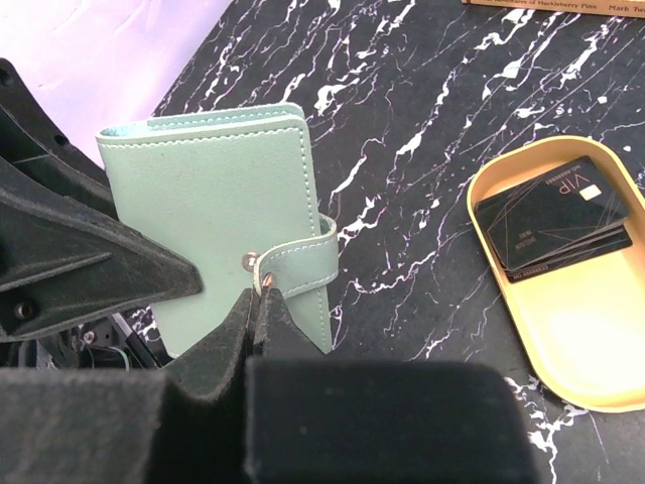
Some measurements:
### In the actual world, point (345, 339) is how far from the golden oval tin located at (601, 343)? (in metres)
Around 0.191 metres.

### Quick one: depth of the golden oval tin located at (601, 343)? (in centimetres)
32.1 centimetres.

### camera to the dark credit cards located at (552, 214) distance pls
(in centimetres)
I'd say 33.6 centimetres.

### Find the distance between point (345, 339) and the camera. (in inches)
Approximately 15.7 inches.

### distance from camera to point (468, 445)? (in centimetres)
The depth is 3.0 centimetres.

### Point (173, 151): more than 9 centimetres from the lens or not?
Yes

